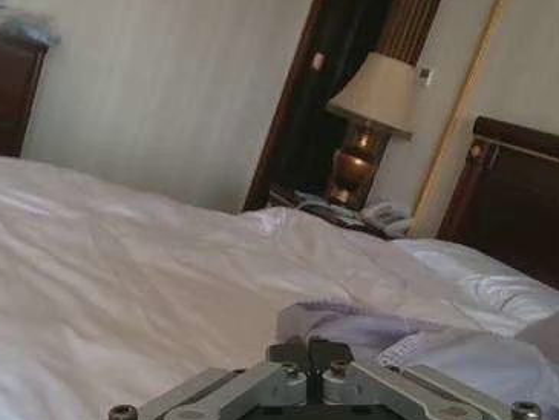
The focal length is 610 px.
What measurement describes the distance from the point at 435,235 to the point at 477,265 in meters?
0.614

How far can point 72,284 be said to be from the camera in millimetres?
962

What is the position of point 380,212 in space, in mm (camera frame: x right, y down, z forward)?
(449, 12, 2688)

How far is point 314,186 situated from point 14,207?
9.474 feet

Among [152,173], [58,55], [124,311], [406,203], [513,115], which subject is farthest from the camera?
[152,173]

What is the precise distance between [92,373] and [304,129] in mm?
3466

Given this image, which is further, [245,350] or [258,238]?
[258,238]

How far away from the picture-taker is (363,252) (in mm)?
1745

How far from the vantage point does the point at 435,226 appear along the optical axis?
2.742 m

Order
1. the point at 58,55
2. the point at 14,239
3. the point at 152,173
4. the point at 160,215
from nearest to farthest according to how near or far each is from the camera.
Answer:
the point at 14,239, the point at 160,215, the point at 58,55, the point at 152,173

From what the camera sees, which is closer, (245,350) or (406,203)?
(245,350)

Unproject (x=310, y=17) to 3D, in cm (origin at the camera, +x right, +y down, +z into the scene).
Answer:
(20.1, -126.0, 396.7)

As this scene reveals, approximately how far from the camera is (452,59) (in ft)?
9.372

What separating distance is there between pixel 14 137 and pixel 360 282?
2146mm

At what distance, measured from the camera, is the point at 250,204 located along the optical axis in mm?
4169

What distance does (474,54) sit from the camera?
2.753 m

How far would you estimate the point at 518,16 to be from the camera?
8.470 ft

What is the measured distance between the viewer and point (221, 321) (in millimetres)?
1021

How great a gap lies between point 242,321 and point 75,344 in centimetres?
35.7

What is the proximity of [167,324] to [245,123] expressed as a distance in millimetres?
3228

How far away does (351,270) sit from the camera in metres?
1.563

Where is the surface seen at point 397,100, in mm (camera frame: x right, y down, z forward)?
(535, -496, 2749)

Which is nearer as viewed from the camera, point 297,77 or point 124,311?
point 124,311
